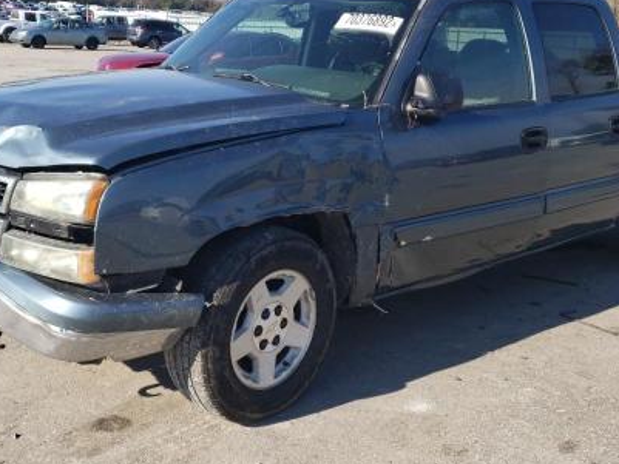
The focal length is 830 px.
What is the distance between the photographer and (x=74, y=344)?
2975 millimetres

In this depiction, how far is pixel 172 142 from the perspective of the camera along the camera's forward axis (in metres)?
3.09

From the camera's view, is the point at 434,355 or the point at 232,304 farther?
the point at 434,355

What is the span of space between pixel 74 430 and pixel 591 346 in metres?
2.84

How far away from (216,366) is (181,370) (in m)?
0.17

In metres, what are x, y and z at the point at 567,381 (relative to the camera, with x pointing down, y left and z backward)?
(0.76, -1.31, -4.19)

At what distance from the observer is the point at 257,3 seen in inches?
188

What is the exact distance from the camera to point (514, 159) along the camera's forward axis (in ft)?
14.3

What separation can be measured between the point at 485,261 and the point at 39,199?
2460 mm

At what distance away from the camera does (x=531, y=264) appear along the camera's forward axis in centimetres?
620

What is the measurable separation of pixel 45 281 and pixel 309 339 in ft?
3.90

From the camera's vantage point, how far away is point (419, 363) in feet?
14.1

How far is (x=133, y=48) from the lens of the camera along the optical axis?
43.9 m

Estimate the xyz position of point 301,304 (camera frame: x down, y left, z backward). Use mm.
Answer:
(319, 34, -3660)

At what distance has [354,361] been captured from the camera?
4282 mm

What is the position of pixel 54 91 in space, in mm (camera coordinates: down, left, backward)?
(-632, 1145, -3717)

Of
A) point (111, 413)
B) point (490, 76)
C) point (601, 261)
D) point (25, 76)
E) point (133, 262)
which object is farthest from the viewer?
point (25, 76)

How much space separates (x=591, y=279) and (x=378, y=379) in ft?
8.26

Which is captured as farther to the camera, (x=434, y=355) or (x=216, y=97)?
(x=434, y=355)

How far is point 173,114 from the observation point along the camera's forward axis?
3.35 metres

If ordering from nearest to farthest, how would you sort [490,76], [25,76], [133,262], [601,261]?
1. [133,262]
2. [490,76]
3. [601,261]
4. [25,76]

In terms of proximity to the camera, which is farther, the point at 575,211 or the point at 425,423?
the point at 575,211

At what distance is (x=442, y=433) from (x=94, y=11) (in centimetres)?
7178
